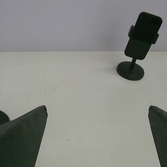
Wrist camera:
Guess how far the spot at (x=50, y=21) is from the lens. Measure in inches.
Depth: 26.4 in.
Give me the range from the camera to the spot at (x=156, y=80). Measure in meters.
Approximately 0.664 m.
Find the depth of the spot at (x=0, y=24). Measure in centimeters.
That's 64.8 cm.
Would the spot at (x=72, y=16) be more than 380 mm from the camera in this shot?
yes
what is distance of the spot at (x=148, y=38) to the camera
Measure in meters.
The camera is 0.539 m from the spot at (x=148, y=38).
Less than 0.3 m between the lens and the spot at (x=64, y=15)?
no
